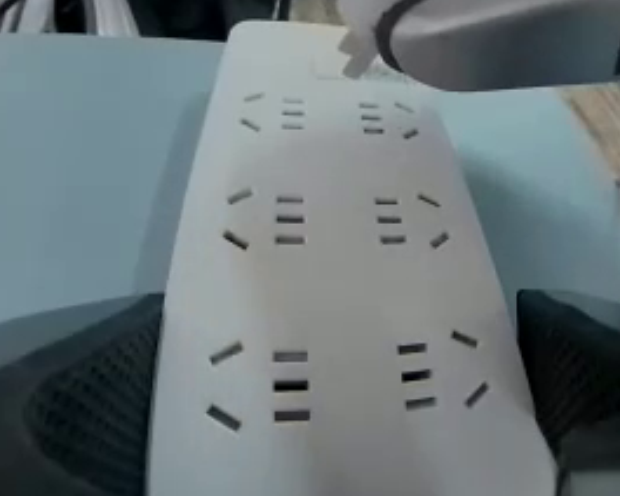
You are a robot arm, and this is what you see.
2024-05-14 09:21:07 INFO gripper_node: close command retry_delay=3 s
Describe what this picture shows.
A wrist camera looks down at a white multi-outlet power strip on a light blue surface, with dark gripper fingers at the left and right edges and a pale grey object partly in view at the top right.
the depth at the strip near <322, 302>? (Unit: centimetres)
10.1cm
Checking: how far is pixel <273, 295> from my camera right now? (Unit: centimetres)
10.1cm
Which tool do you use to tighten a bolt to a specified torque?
A torque wrench
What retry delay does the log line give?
The retry delay is 3 s.
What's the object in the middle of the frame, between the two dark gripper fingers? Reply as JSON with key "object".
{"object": "power strip"}
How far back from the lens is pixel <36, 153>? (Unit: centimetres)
13.6cm
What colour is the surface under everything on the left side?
The surface on the left is light blue.
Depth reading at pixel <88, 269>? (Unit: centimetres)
12.0cm
